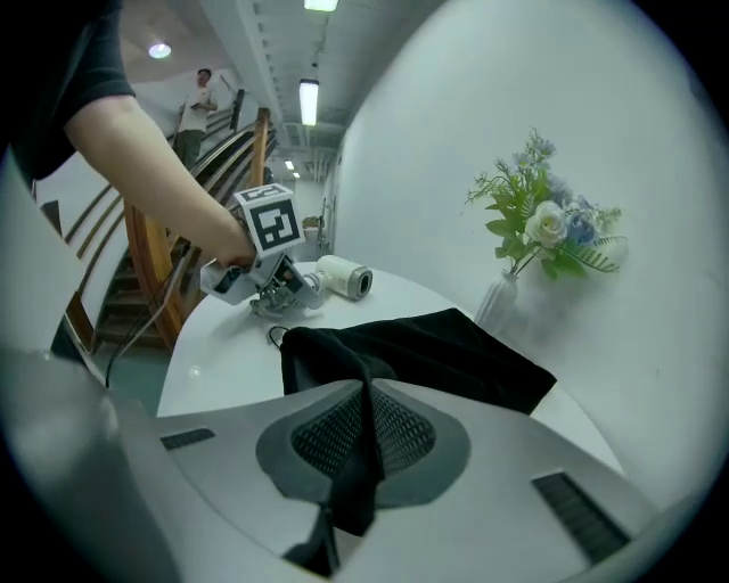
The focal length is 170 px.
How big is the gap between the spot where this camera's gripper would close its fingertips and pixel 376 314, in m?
0.229

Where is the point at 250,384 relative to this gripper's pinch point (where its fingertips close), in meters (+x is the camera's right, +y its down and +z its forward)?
(-0.135, 0.056, 0.065)

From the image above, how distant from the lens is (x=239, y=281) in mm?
217

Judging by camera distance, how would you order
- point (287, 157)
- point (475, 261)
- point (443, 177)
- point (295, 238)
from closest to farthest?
point (295, 238) → point (475, 261) → point (443, 177) → point (287, 157)

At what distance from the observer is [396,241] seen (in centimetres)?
78.0

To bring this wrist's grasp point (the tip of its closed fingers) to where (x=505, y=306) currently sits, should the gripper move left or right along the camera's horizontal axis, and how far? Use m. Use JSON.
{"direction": "right", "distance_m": 0.261}

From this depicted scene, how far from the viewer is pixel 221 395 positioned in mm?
149

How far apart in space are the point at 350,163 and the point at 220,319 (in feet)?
7.791

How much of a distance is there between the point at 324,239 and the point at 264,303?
3930 mm

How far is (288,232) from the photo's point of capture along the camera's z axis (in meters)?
0.199

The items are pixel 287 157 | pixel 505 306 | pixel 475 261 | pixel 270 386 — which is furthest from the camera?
pixel 287 157

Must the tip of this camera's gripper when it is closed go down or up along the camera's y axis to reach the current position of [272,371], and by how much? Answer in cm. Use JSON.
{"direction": "down", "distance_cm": 4.6}

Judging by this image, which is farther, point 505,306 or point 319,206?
point 319,206

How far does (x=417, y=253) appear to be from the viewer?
62.4 centimetres

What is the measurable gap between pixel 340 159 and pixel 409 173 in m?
2.993

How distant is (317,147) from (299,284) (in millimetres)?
4666

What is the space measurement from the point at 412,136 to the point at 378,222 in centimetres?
51.0

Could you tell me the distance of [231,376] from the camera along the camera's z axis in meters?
0.174

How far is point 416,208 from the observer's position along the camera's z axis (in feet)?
2.045

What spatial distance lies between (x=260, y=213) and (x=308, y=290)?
13.5 cm

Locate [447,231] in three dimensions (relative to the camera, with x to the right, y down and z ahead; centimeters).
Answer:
(23.8, -18.7, 47.0)

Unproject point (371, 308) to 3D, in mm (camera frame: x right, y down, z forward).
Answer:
(10, 29, 355)

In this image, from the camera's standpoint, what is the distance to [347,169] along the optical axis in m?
2.040

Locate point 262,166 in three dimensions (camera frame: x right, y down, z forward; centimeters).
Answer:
(-160.5, -196.0, 204.3)

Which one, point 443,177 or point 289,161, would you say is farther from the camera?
point 289,161

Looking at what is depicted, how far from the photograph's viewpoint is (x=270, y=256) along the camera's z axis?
20.1 centimetres

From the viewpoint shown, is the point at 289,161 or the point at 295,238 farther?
the point at 289,161
